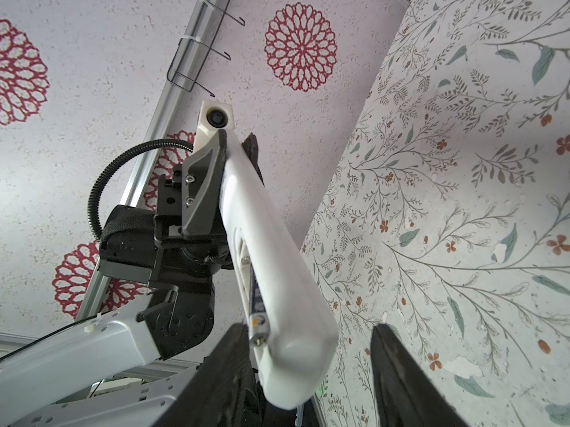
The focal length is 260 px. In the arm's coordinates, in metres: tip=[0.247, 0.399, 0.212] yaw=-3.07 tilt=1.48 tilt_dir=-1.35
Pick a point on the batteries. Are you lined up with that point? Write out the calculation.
Batteries: pixel (258, 317)
Going straight down, the gripper lands at: (306, 338)
Error right in the picture ≈ -0.013 m
Error up in the picture ≈ 0.010 m
Picture right, in the arm's axes = (cos(yaw), sin(yaw)) = (cos(-3.07), sin(-3.07)) = (-0.997, -0.072)
Picture up, in the arm's axes = (-sin(yaw), cos(yaw)) = (0.072, -0.997)
Move = error right × picture right + error up × picture up = -0.013 × (-0.997, -0.072) + 0.010 × (0.072, -0.997) = (0.014, -0.009) m
New position = tip + move = (0.247, 0.399) + (0.014, -0.009) = (0.261, 0.390) m
Distance to move = √(0.014² + (-0.009)²) = 0.017 m
Lined up (within 0.02 m)? 0.017 < 0.02, so yes
